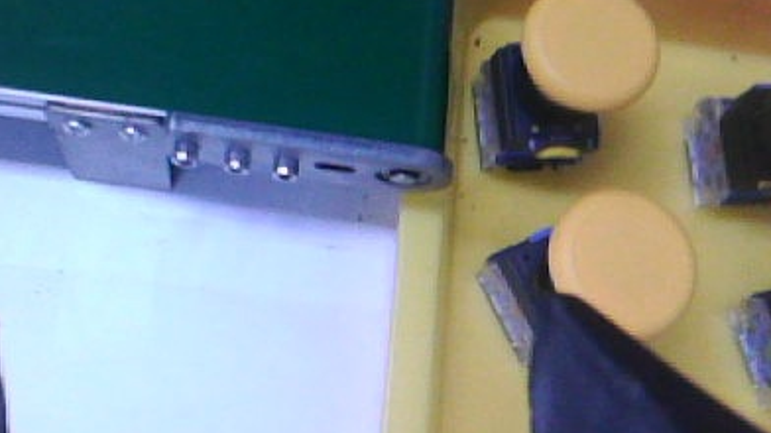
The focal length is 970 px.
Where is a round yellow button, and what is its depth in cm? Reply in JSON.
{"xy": [589, 38], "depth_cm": 27.0}
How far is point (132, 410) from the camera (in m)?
0.30
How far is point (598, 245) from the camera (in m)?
0.25
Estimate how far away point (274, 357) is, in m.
0.31
